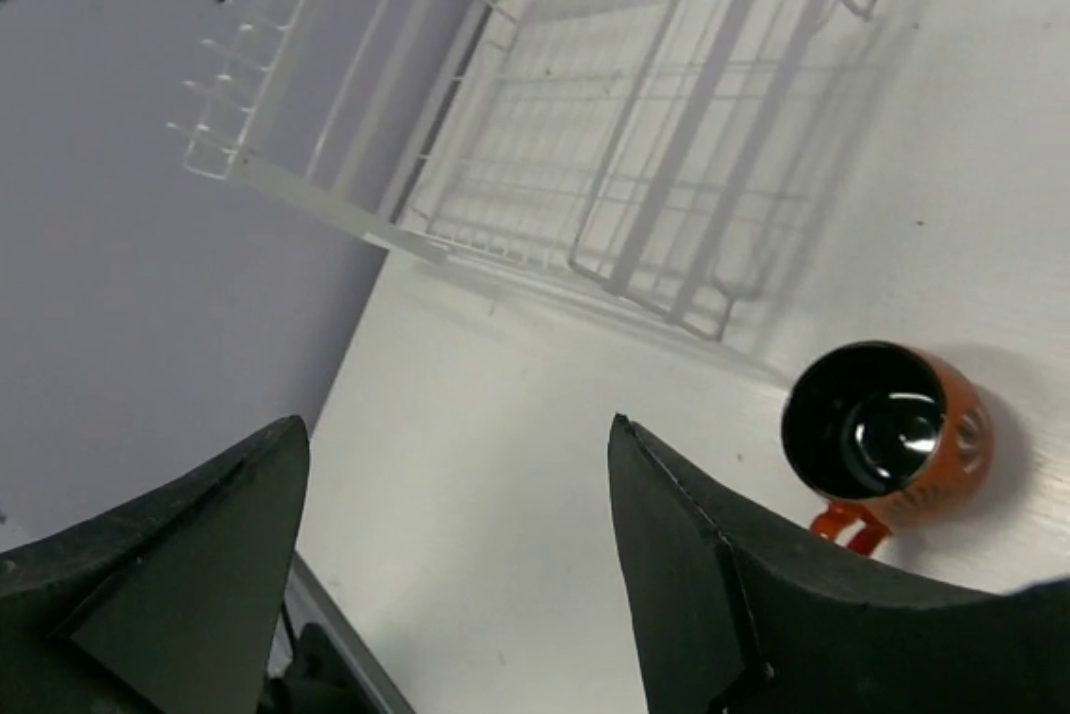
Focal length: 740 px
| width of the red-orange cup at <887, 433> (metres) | 0.081 |
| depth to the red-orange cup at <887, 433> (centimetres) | 35.2 |
